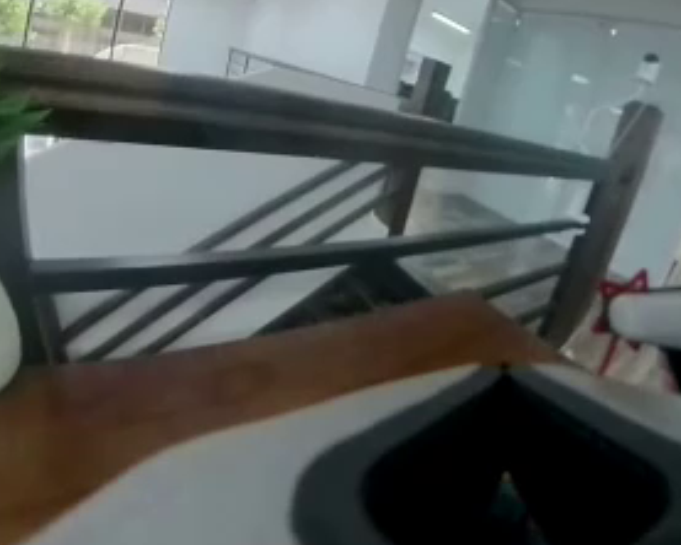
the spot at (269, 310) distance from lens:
2.39 metres
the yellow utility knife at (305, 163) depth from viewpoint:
no yellow utility knife visible
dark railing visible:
1
